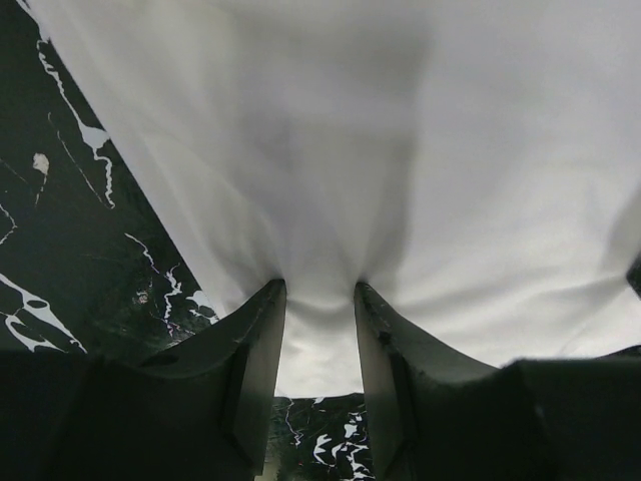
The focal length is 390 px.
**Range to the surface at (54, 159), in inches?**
Close to 4.7in.

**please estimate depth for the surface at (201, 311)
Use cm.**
It's about 16.0cm away.

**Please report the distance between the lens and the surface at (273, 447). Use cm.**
22.9cm from the camera.

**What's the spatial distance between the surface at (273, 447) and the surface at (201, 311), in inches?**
Roughly 4.6in.

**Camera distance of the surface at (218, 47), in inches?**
Close to 3.8in.

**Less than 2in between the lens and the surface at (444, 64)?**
No

